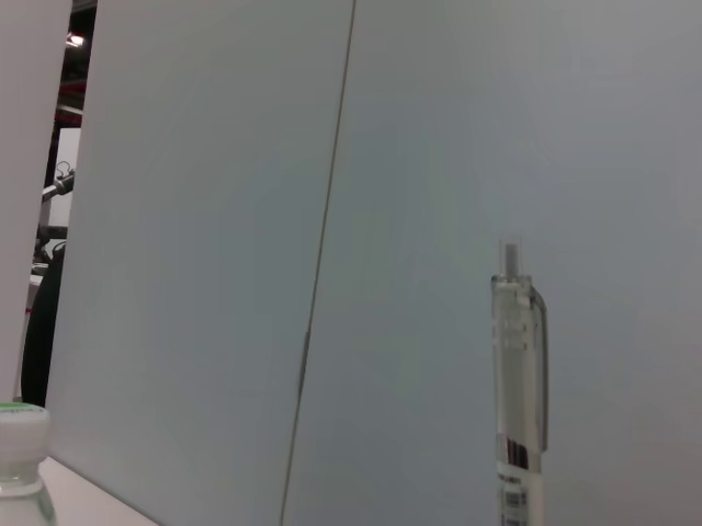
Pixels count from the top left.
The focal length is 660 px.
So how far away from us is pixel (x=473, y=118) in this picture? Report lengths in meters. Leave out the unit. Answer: 0.428
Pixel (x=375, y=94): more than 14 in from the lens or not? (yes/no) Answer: yes
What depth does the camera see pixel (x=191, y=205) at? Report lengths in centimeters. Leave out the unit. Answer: 60.9
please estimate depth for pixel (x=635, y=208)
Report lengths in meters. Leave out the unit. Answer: 0.360
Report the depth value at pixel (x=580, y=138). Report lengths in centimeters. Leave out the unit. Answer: 38.3
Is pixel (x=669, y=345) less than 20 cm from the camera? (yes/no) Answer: no
